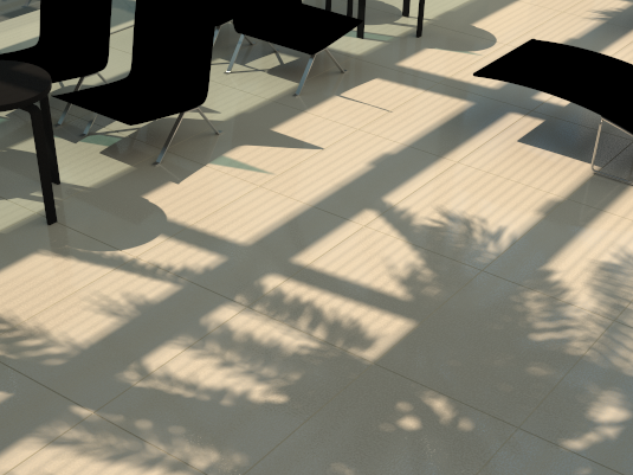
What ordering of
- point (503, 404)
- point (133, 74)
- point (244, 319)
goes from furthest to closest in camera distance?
1. point (133, 74)
2. point (244, 319)
3. point (503, 404)

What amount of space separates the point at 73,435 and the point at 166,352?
735 millimetres

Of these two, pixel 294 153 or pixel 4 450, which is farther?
pixel 294 153

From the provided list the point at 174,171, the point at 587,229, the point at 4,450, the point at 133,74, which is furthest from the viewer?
the point at 133,74

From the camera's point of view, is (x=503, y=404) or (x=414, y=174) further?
(x=414, y=174)

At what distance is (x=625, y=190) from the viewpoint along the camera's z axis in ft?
22.7

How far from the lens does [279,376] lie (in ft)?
16.6

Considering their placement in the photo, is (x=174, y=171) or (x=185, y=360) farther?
(x=174, y=171)

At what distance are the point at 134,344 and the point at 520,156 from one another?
10.8 feet

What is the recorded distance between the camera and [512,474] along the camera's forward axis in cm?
448

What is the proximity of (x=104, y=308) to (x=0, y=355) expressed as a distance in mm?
624

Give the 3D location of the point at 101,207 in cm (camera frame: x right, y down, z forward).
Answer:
(-132, -17, 649)

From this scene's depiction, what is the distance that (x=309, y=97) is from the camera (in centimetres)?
807

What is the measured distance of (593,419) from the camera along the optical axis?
15.8ft

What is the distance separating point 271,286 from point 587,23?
5.32 meters

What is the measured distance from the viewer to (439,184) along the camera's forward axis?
22.6 feet

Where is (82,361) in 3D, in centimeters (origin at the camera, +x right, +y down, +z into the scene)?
(-116, 62, 512)

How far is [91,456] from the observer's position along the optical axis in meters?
4.52

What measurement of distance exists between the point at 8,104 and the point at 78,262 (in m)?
0.92

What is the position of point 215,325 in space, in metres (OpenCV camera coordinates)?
(-0.53, 0.46, 5.43)

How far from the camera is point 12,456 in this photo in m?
4.51

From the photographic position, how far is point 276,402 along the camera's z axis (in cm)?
488

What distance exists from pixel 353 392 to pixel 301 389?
254mm
